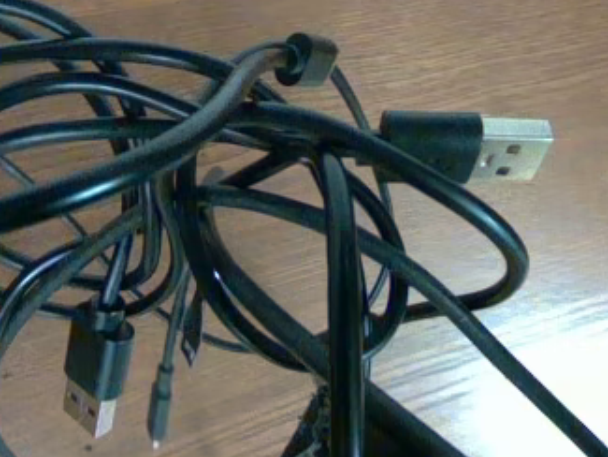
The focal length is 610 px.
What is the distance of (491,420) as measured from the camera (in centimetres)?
39.0

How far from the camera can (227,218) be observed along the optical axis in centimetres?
34.7

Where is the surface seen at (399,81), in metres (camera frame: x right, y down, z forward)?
(0.059, -0.091, 0.368)

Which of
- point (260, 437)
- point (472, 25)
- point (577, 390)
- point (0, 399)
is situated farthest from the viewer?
point (577, 390)

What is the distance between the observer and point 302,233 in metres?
0.356

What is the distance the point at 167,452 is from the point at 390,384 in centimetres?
13.3

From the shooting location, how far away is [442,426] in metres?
0.382

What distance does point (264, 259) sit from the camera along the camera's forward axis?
0.352m

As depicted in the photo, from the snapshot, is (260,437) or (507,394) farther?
(507,394)

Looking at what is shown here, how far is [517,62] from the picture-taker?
38.7cm

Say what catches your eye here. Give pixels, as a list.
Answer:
- cables (137, 191)
- silvery flat plug (489, 148)

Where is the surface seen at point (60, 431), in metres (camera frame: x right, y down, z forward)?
(-0.125, 0.105, 0.331)

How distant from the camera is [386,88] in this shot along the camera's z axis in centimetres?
36.7

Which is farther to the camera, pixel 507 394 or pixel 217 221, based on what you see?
pixel 507 394

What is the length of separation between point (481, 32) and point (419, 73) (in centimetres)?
5.3

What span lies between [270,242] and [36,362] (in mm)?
135

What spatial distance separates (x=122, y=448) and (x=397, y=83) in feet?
0.850

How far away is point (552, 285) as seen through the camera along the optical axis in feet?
1.306
